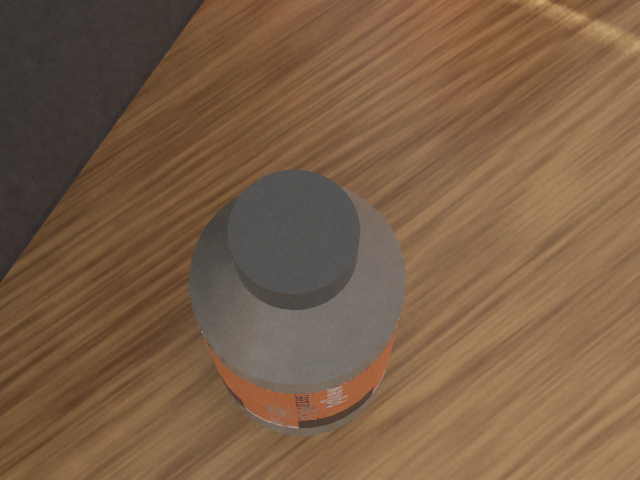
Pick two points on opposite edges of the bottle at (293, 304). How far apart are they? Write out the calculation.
Real size ≈ 5.4 cm
Edge pixels: (206, 343), (402, 257)
Apparent size = √((402 − 206)² + (343 − 257)²) = 214 px
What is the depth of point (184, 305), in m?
0.34
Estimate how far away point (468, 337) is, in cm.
34.0
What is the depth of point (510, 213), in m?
0.35
